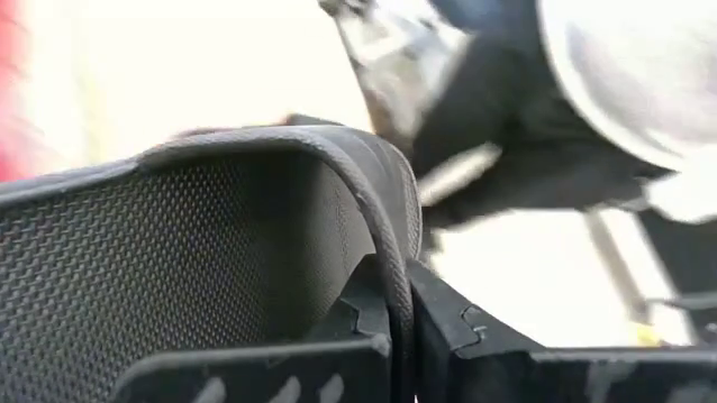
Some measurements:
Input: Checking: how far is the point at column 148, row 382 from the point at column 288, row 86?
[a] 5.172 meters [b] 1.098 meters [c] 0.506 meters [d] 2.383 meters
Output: [c]
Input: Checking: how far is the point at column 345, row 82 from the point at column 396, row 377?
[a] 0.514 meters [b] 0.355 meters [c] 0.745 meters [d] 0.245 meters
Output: [a]
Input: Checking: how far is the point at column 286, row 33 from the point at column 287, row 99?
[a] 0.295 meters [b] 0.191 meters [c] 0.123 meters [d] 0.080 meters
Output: [c]
